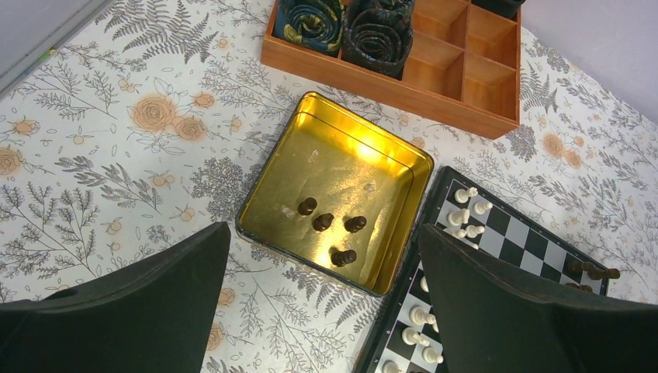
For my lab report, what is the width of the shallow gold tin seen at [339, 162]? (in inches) It measures about 7.0 inches.
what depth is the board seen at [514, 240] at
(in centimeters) 43.0 centimeters.
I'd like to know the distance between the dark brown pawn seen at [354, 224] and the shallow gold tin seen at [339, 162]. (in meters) Looks like 0.085 meters.
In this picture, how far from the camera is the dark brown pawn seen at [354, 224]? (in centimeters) Around 36.2 centimeters.
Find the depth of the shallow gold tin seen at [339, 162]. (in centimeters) 40.6 centimeters from the camera.
